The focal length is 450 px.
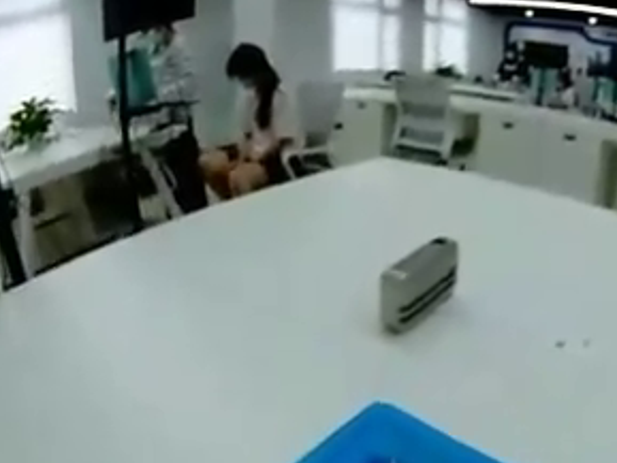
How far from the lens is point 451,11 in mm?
6022

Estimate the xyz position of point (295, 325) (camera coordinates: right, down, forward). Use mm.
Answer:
(-15, 100, 478)

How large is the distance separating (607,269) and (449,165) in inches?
97.81

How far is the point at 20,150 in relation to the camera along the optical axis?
267.6cm

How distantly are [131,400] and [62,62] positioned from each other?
4390mm

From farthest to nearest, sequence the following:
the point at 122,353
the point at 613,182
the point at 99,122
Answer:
the point at 99,122, the point at 613,182, the point at 122,353

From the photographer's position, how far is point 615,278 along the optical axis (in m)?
0.533

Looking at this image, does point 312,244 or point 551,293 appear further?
point 312,244

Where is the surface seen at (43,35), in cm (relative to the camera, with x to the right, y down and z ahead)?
(-255.6, -194.3, 347.2)

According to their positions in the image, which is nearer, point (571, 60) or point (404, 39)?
point (571, 60)

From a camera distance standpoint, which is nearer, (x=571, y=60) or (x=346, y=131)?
(x=346, y=131)

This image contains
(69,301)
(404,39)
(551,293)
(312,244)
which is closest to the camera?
(551,293)

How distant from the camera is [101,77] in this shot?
13.089 ft

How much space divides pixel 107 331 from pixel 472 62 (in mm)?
6604

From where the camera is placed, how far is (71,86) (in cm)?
381.3

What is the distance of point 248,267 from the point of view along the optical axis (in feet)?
2.019

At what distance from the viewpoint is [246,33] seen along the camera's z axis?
13.531 feet

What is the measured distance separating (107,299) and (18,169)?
187.0 cm

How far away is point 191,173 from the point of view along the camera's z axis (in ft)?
8.396

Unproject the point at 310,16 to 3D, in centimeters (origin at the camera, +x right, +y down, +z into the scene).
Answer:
(-5.6, -216.6, 417.1)

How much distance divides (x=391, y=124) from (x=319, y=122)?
0.964 metres

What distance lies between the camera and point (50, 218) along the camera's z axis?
3.410 m

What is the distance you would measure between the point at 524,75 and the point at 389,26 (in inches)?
74.46
